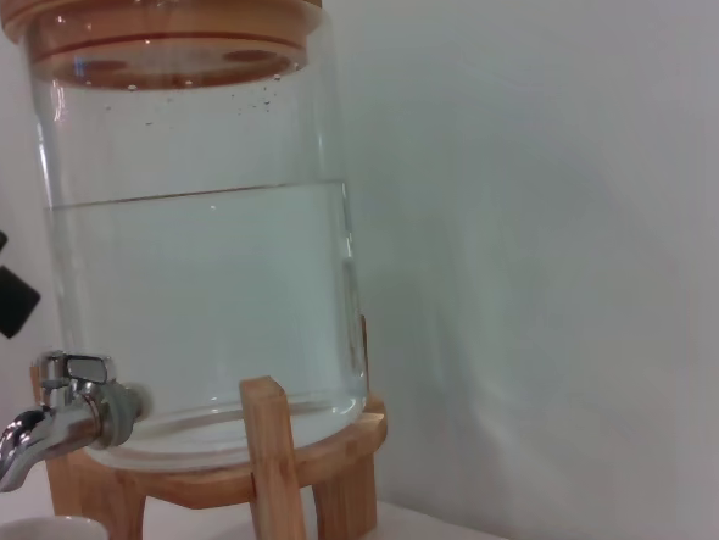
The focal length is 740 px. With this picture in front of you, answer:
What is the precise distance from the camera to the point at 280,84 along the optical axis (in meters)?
0.348

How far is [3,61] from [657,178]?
0.714 m

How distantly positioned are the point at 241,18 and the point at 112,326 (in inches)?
5.81

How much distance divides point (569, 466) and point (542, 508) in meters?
0.037

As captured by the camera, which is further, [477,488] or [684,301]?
[477,488]

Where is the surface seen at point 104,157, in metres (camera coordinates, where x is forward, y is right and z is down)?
(0.326, -0.111, -0.049)

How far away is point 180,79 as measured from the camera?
1.061 ft

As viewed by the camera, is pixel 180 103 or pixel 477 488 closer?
pixel 180 103

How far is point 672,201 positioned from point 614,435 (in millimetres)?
133

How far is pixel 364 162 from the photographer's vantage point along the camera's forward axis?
49.4cm

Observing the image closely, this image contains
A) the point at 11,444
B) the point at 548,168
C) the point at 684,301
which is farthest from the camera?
the point at 548,168

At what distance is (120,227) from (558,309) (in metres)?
0.239

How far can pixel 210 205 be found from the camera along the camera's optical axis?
12.84 inches

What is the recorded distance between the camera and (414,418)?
1.661 ft

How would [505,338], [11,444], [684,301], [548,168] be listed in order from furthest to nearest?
[505,338]
[548,168]
[684,301]
[11,444]

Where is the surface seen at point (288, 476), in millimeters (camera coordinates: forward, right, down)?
(303, -29, 84)

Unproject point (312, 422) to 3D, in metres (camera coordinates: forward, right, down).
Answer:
(0.352, -0.022, 0.073)

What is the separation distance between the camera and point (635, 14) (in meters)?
0.363

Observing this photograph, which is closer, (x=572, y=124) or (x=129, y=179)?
(x=129, y=179)

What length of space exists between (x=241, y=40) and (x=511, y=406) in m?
0.265

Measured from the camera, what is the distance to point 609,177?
0.384 metres

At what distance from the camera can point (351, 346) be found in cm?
37.4

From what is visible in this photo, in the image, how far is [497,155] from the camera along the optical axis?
42.6 centimetres
